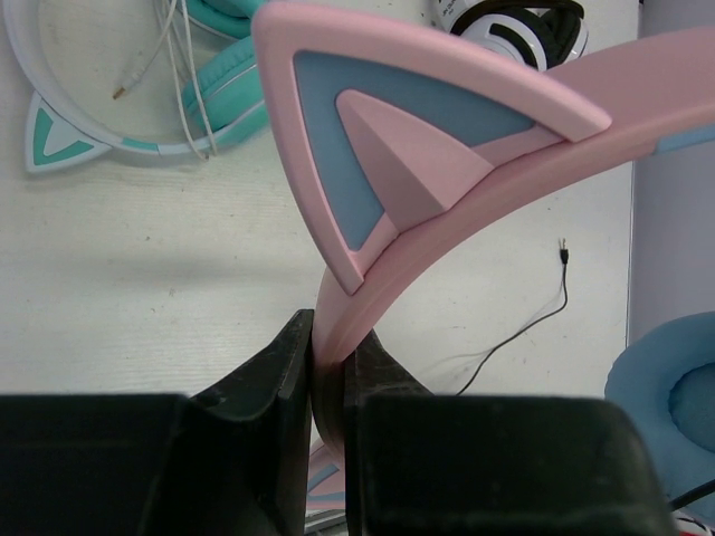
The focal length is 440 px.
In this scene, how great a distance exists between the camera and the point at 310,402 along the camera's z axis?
0.121 meters

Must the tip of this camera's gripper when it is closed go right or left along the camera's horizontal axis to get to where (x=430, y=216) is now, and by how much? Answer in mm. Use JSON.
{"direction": "right", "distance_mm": 19}

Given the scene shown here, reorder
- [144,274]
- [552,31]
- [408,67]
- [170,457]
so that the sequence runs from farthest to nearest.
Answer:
[552,31] → [144,274] → [408,67] → [170,457]

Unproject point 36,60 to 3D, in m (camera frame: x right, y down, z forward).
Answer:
(-0.199, -0.134, 0.276)

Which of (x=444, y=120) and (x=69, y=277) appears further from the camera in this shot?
(x=69, y=277)

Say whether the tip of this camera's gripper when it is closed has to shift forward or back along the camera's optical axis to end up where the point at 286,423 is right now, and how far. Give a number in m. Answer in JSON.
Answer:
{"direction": "back", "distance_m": 0.069}

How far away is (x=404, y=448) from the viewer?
3.3cm

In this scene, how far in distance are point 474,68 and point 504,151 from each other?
0.044 ft

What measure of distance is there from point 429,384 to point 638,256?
0.467 metres

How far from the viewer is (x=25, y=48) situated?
26.9 centimetres

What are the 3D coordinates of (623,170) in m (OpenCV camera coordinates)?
(0.407, -0.151, 0.642)

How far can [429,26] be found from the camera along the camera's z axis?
45.3 centimetres

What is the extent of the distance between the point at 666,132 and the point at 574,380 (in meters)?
0.631

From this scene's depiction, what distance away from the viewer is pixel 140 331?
33.3cm

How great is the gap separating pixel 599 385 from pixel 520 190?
68.7 centimetres

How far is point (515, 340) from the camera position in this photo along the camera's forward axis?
54.3 centimetres

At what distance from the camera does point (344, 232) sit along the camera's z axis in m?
0.080

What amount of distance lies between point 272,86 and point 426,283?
0.419 m

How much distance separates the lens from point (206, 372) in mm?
360

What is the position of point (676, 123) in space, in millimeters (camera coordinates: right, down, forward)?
(48, -22, 63)

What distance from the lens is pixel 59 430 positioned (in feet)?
0.108

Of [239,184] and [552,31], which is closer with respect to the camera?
[239,184]

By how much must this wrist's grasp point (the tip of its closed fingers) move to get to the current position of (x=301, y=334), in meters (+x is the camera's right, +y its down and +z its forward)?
(-0.008, 0.000, -0.032)

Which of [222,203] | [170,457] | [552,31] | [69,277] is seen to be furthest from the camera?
[552,31]

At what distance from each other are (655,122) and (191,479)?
77 millimetres

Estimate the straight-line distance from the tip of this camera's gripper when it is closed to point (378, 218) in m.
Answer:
0.077

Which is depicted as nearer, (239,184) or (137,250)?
(137,250)
